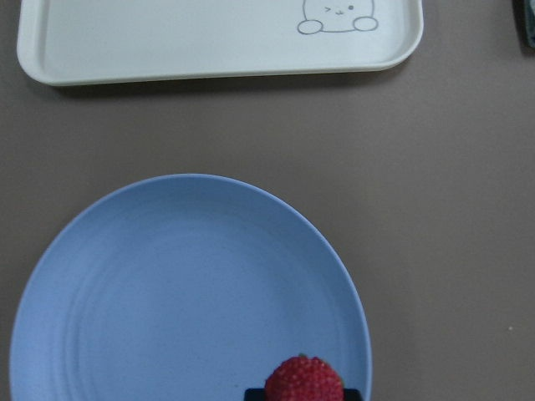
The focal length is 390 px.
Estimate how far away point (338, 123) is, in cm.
28.1
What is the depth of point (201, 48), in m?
0.298
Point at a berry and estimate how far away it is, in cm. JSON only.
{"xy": [302, 379], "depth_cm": 12.0}
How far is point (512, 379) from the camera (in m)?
0.244
